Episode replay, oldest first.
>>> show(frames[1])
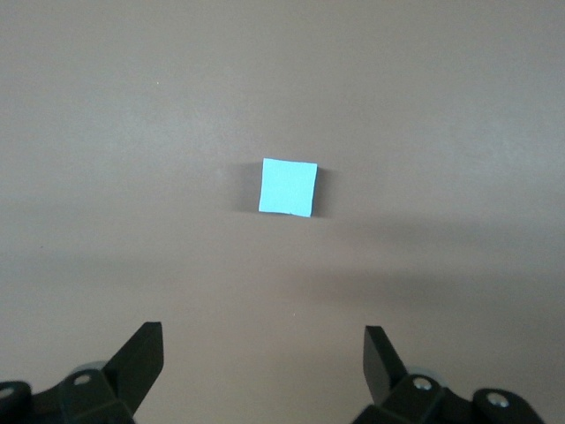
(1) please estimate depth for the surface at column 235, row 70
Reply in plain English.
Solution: 42.6 centimetres or so.
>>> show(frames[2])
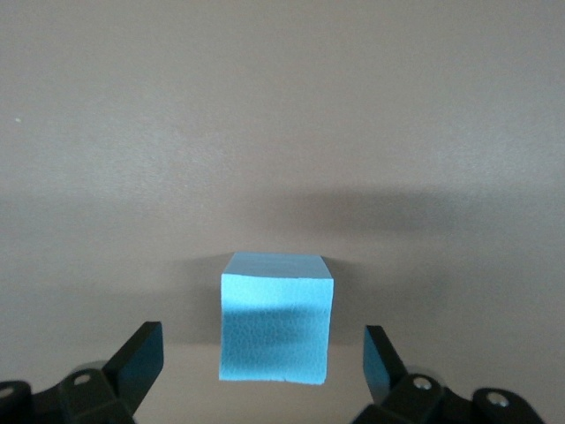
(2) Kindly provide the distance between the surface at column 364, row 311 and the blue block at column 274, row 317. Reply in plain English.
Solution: Roughly 9.3 centimetres in a straight line.
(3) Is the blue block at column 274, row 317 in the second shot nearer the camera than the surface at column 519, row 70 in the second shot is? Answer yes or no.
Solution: yes
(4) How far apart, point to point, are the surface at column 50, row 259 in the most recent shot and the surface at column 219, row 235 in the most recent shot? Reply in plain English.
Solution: It's about 11.8 centimetres.
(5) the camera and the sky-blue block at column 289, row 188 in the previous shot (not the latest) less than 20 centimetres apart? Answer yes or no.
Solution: no
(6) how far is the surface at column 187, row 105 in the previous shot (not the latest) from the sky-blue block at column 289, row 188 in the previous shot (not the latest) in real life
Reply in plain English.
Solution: About 17.7 centimetres.
